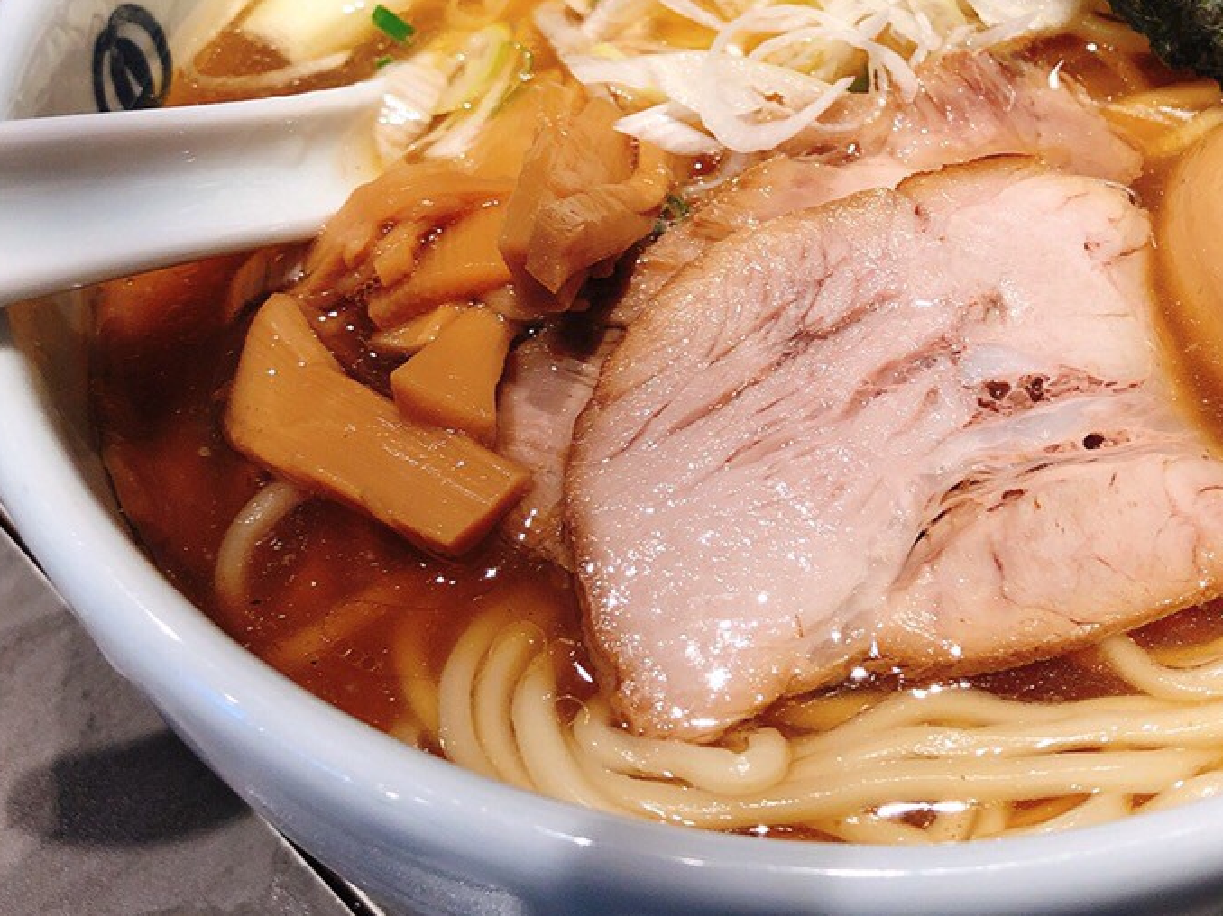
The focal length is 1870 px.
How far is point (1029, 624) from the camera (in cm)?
21.0
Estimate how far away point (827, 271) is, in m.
0.237
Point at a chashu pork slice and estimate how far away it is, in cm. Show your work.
Pixel: (902, 451)
Edges: (570, 541), (1167, 386)
Apparent size = sqrt((1167 - 570)^2 + (541 - 386)^2) = 617 px
Actual size ≈ 7.3 cm
Distance from the camera = focal length * actual size / apparent size = 1870 * 7.3 / 617 = 22.1 cm
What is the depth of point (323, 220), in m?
0.244
